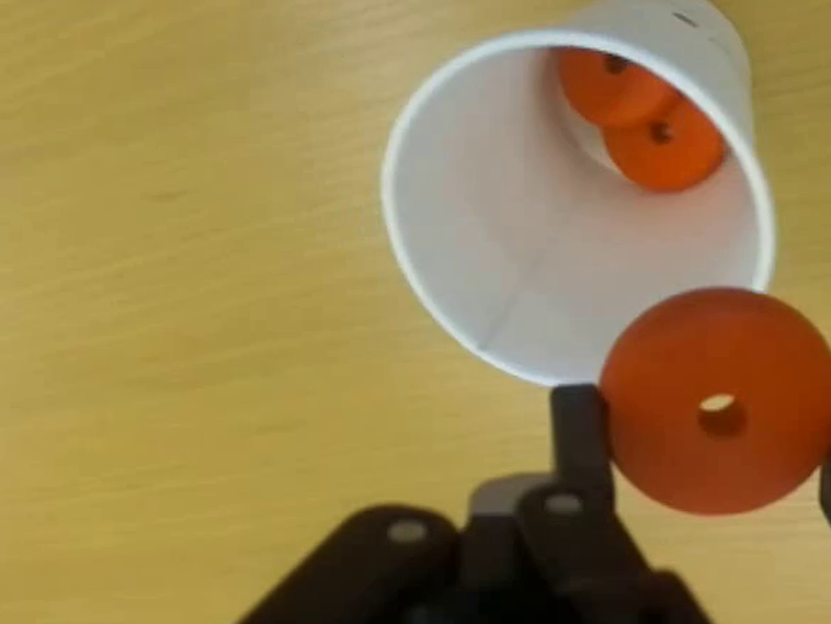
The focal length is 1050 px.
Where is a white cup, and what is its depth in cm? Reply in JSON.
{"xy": [496, 204], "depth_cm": 28.5}
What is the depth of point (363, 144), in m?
0.365
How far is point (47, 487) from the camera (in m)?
0.505
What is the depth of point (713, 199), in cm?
30.1
